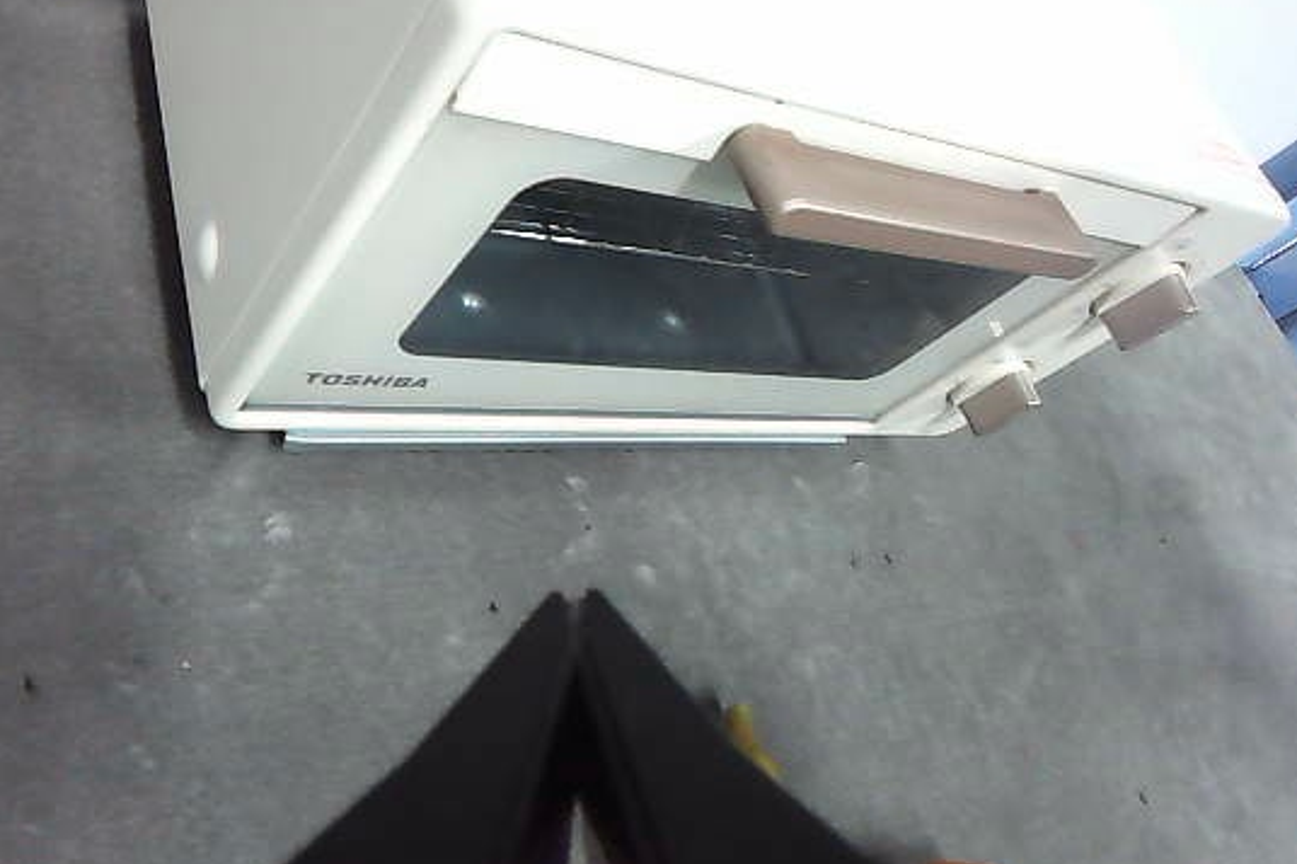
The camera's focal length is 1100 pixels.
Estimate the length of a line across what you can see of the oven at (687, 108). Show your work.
Physical size ≈ 37.1 cm
Endpoints: (162, 113), (1202, 104)
Size in the image = √((1202 − 162)² + (113 − 104)²) = 1040 px
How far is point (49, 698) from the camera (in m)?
0.29
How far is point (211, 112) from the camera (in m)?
0.34
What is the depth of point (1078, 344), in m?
0.47
